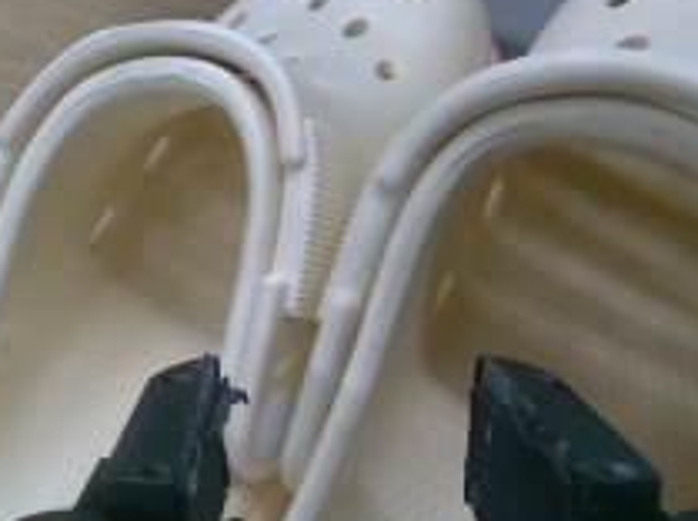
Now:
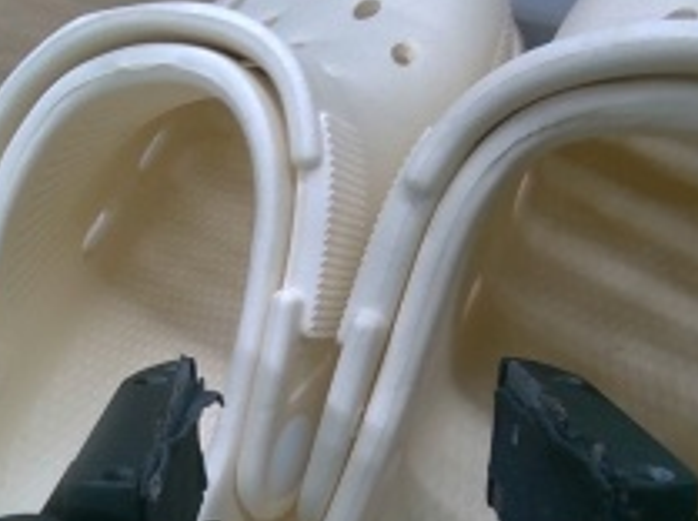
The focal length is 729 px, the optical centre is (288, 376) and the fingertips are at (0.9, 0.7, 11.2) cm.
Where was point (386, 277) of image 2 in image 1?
[360, 262]
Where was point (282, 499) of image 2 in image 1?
[267, 462]
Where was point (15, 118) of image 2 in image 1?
[35, 120]
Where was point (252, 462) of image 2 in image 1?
[241, 428]
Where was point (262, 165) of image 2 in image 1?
[254, 164]
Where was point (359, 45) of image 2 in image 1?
[346, 61]
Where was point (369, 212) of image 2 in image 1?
[347, 207]
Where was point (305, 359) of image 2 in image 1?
[289, 337]
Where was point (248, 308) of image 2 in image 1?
[240, 292]
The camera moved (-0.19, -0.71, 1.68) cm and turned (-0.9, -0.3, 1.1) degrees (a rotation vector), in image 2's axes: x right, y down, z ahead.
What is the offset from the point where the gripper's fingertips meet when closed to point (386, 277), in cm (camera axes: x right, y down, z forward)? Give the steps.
In image 1: (360, 262)
Lens distortion: small
With the camera's turn undone = (360, 262) rotated by (0.9, 0.3, -1.1) degrees = (362, 249)
Disparity in y = 249 - 277 = -28 px
Pixels from centre = 249 - 376 = -127 px
Depth = (focal length * move down - pixels from centre * move ahead) / disparity = (729 * (-0.71) - (-127) * 1.68) / (-28) = (-517.59 - (-213.36)) / (-28) = -304.23 / (-28) = 10.9 cm
Right of the camera = (x - centre x) * depth / focal length = (386 - 288) * 10.9 / 729 = 1.5 cm
Down from the camera = (y - centre y) * depth / focal length = (277 - 376) * 10.9 / 729 = -1.5 cm
Offset = (right, down, depth) - fingertips = (1.5, -1.5, 10.9) - (0.9, 0.7, 11.2) = (0.6, -2.2, -0.3) cm
Would the fingertips close on that exact spot? no
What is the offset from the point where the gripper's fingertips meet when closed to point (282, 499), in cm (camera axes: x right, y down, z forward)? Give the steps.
In image 1: (267, 462)
Lens distortion: small
With the camera's turn undone = (267, 462) rotated by (0.9, 0.3, -1.1) degrees = (272, 451)
Disparity in y = 451 - 499 = -48 px
Pixels from centre = 451 - 376 = 75 px
Depth = (focal length * move down - pixels from centre * move ahead) / disparity = (729 * (-0.71) - 75 * 1.68) / (-48) = (-517.59 - 126) / (-48) = -643.59 / (-48) = 13.4 cm
Right of the camera = (x - centre x) * depth / focal length = (282 - 288) * 13.4 / 729 = -0.1 cm
Down from the camera = (y - centre y) * depth / focal length = (499 - 376) * 13.4 / 729 = 2.3 cm
Offset = (right, down, depth) - fingertips = (-0.1, 2.3, 13.4) - (0.9, 0.7, 11.2) = (-1.0, 1.6, 2.2) cm
Would the fingertips close on that exact spot? no
